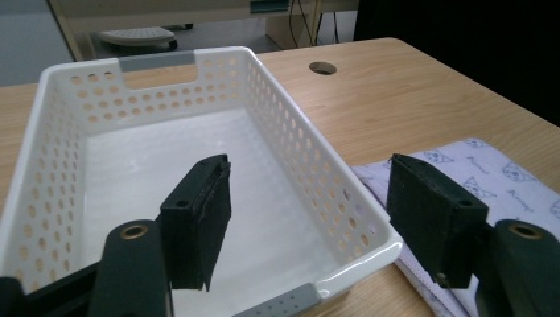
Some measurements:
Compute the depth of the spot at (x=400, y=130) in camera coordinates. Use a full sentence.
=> The image puts the spot at (x=400, y=130) at a depth of 38.4 cm.
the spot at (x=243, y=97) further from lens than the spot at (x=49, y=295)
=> yes
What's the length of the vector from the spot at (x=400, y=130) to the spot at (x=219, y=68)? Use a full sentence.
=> The spot at (x=219, y=68) lies at a distance from the spot at (x=400, y=130) of about 24.9 cm.
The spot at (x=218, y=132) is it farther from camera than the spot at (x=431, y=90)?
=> no
